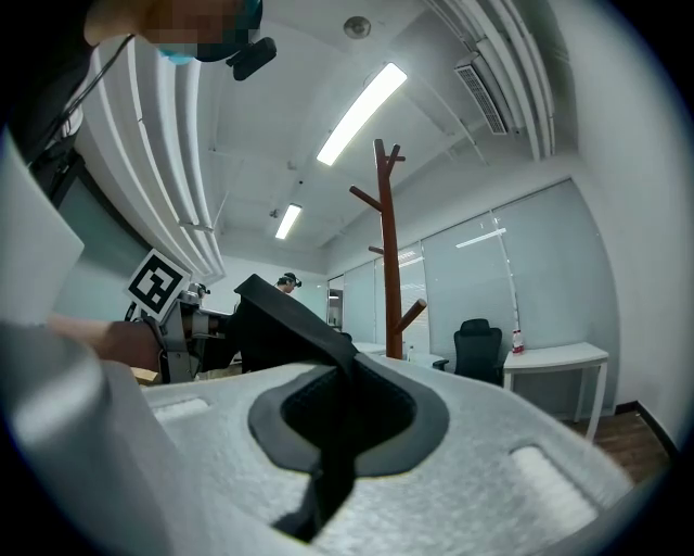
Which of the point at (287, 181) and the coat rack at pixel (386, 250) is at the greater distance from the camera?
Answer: the point at (287, 181)
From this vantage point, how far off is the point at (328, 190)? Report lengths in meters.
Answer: 2.825m
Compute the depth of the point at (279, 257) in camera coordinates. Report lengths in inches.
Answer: 168.6in
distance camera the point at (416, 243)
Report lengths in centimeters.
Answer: 250.5cm
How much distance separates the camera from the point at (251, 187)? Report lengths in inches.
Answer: 99.9in
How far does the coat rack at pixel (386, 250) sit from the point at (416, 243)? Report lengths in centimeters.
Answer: 241.1cm
